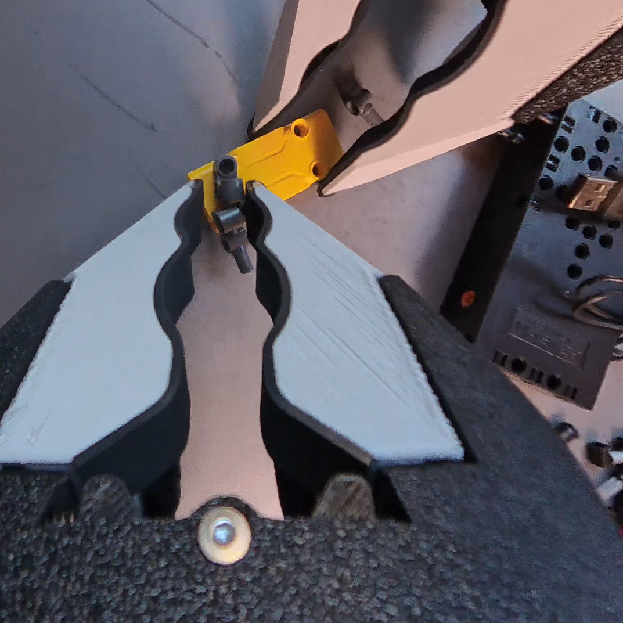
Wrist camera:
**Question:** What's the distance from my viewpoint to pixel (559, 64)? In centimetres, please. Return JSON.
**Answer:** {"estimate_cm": 12.0}

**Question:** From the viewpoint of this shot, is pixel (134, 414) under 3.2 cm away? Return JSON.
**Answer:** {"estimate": false}

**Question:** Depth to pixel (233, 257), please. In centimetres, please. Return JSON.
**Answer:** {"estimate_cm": 15.8}

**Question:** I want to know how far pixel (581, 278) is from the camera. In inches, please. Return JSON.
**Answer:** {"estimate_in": 7.6}

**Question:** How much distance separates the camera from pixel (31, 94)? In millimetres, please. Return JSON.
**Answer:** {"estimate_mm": 133}

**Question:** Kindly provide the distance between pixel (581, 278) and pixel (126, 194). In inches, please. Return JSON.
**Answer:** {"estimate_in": 6.6}

